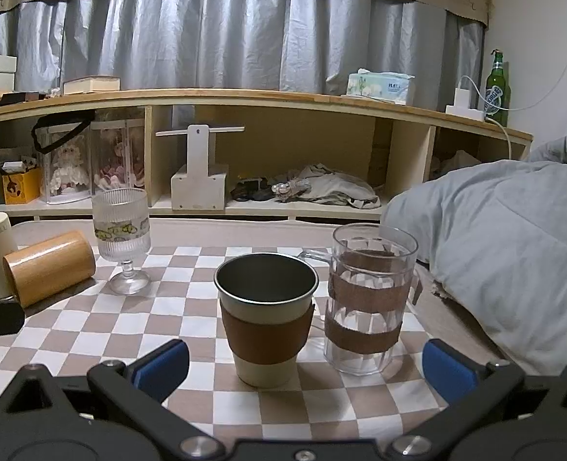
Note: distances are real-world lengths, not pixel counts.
* **line length the spot at pixel (201, 318) to the spot at pixel (482, 153):** 111.5 centimeters
* **farther from viewpoint the spot at pixel (201, 318) vs the spot at pixel (482, 153):** the spot at pixel (482, 153)
* **range to the spot at pixel (62, 39):** 97.8 centimeters
